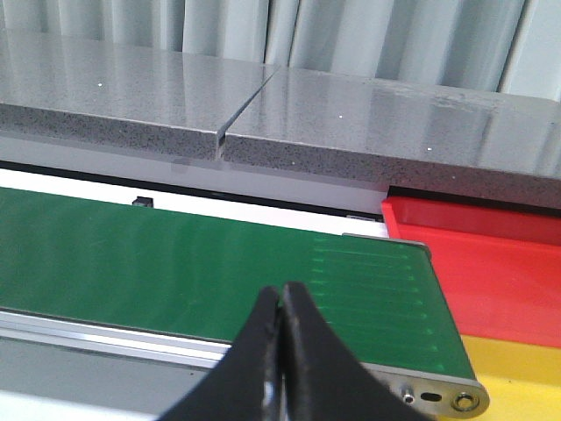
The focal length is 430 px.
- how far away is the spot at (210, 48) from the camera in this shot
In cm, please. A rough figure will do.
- In camera coordinates, the spot at (210, 48) has a depth of 118 cm.
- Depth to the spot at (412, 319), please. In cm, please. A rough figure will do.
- The depth of the spot at (412, 319) is 30 cm.
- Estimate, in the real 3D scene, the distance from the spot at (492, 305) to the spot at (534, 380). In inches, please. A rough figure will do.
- The estimated distance from the spot at (534, 380) to the spot at (492, 305) is 4 in.
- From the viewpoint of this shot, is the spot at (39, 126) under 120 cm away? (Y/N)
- Y
